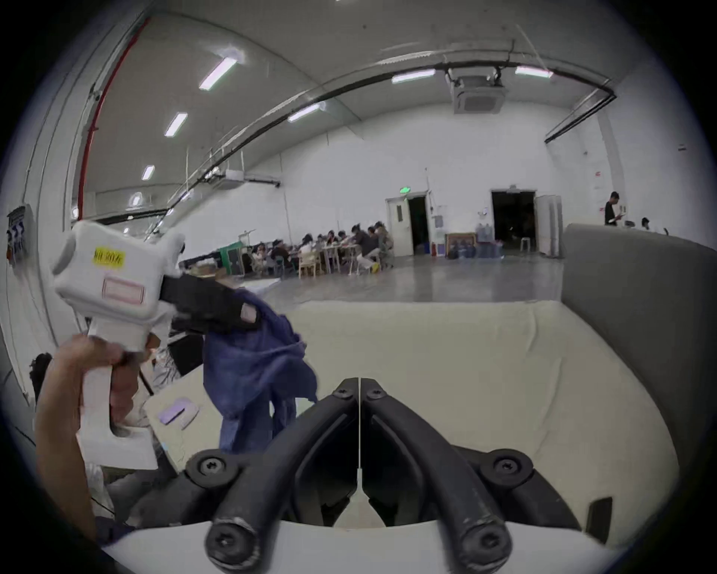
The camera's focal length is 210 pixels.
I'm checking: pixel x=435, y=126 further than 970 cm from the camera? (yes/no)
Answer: No
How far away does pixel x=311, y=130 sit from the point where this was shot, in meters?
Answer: About 6.614 m
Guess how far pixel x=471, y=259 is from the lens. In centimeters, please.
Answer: About 559.3 cm
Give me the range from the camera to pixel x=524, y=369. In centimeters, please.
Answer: About 58.2 cm
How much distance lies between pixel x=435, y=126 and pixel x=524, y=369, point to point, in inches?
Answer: About 303.2 in
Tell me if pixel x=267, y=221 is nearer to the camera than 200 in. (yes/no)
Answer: No
